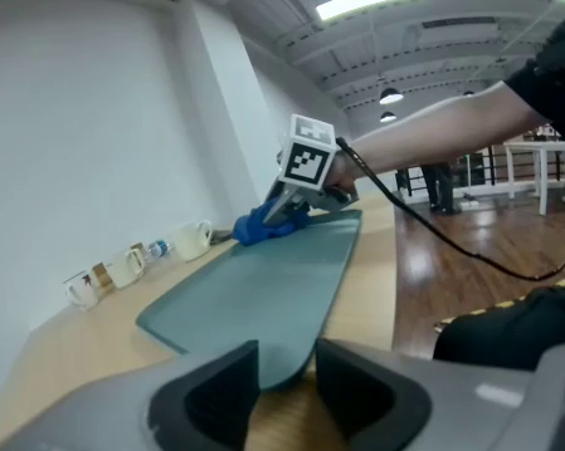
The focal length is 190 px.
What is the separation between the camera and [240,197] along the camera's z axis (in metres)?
1.253

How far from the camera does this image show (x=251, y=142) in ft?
3.993

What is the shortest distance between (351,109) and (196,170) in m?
4.814

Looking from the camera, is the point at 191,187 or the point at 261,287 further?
the point at 191,187

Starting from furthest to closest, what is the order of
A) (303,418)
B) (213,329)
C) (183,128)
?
(183,128)
(213,329)
(303,418)

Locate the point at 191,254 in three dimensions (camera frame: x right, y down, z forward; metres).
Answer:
(-0.227, 0.069, 0.438)

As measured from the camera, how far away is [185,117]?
109.3cm

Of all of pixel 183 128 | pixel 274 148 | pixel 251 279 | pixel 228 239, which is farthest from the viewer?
pixel 274 148

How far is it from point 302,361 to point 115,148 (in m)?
1.158

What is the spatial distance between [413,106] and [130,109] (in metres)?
5.315

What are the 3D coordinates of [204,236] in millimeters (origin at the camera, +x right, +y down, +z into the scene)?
(-199, 26, 457)

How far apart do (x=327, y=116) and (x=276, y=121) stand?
2.280 meters

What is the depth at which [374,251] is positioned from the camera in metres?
0.211

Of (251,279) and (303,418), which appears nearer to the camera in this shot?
(303,418)

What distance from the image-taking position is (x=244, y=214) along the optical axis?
128.2cm

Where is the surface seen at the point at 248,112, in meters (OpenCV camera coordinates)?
(-0.233, -0.805, 1.237)

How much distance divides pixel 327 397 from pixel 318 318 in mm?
61

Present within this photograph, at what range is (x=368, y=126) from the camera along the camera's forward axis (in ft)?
14.400

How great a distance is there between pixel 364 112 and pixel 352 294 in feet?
17.967

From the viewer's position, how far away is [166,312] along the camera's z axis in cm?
20.2

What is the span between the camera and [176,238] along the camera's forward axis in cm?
42.4

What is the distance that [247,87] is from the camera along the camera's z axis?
4.164 feet

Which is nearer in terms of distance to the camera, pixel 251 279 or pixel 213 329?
pixel 213 329
